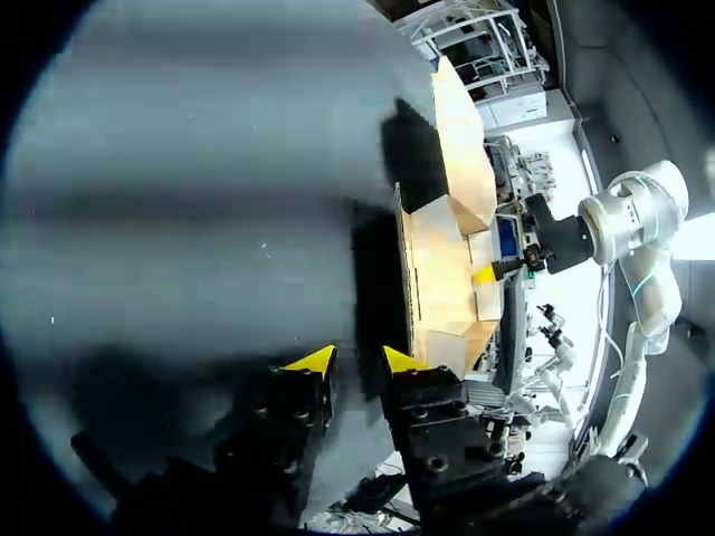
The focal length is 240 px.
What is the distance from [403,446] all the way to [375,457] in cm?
12.8

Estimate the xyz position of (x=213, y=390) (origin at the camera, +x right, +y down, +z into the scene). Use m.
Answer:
(-0.060, 0.053, 0.073)

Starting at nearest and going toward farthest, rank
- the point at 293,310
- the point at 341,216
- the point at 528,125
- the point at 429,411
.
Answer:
the point at 429,411, the point at 293,310, the point at 341,216, the point at 528,125

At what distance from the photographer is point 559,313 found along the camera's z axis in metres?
3.169

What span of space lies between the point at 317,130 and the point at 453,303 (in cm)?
22.6

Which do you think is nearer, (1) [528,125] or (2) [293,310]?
(2) [293,310]

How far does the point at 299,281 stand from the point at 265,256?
22 mm

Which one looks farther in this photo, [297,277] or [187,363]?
[297,277]

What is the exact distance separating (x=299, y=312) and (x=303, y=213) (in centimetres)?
5.0

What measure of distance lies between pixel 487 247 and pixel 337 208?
27.3cm

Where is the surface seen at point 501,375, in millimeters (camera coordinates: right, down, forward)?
(846, 681, 1106)

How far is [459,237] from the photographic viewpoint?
297 millimetres

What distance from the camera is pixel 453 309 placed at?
0.254 m

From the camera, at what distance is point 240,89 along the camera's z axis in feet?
0.296

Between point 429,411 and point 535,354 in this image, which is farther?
point 535,354

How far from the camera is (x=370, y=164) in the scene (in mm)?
168

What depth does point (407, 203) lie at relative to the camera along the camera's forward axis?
0.202 meters

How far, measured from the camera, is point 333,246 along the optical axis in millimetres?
133

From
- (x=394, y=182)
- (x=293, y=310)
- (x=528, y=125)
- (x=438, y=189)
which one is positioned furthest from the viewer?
(x=528, y=125)

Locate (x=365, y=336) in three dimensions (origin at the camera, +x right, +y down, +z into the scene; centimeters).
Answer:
(0.4, 4.7, 14.5)

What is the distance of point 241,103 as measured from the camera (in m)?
0.092

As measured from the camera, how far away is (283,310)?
10.5cm

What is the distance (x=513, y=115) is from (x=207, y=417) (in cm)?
477.4
